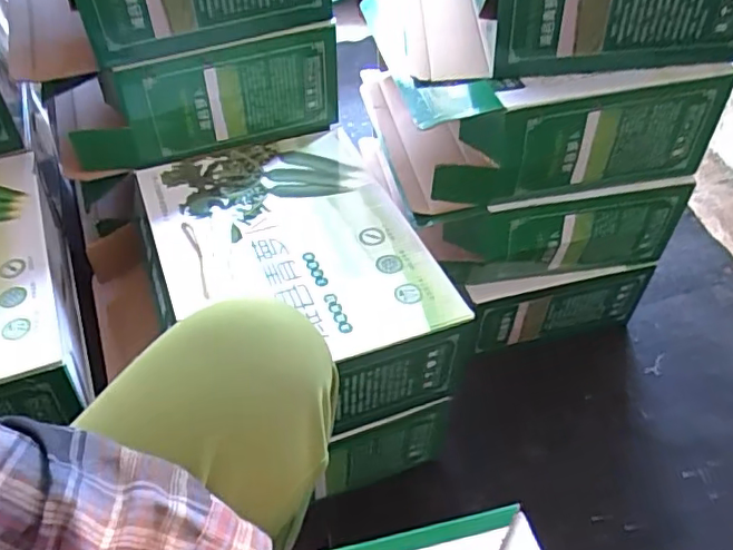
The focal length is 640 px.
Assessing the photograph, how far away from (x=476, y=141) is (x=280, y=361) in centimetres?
43.2

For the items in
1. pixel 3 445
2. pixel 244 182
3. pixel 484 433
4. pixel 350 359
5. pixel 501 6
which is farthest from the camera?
pixel 484 433

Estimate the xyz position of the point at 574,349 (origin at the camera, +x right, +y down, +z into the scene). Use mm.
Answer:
(302, 108, 961)

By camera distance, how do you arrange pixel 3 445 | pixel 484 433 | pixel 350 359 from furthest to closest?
pixel 484 433
pixel 350 359
pixel 3 445

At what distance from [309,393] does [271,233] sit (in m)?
0.326

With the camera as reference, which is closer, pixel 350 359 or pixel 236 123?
pixel 350 359

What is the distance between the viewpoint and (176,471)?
1.195 feet

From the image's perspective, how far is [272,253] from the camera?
0.690 metres

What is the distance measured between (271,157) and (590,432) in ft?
1.807

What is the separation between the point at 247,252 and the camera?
694mm

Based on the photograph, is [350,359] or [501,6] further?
[501,6]

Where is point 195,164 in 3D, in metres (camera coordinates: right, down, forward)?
(-0.214, -0.139, 0.788)

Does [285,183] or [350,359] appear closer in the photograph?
[350,359]

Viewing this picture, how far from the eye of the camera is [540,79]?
2.395ft

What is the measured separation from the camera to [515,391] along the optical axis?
0.892 m

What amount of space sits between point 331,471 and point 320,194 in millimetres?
320

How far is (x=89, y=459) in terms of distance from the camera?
34.7 cm

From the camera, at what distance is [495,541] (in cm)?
42.7

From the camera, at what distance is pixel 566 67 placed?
0.723m

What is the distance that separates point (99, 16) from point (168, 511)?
520mm

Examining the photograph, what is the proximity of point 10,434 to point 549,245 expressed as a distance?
65.8cm

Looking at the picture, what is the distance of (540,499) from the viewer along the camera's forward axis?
0.809m

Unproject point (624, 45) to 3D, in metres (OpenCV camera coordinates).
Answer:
(0.278, -0.249, 0.708)
